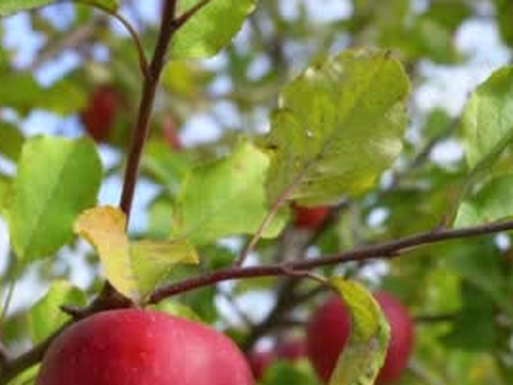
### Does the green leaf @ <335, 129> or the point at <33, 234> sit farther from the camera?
I think the point at <33, 234>.

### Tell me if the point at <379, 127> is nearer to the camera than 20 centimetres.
Nope

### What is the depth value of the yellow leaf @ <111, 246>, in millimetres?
Looks like 525 millimetres.

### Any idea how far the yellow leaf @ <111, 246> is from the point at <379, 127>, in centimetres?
approx 9.8 centimetres

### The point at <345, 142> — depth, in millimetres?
About 558 millimetres.

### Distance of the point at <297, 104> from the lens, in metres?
It's about 0.551 metres away.

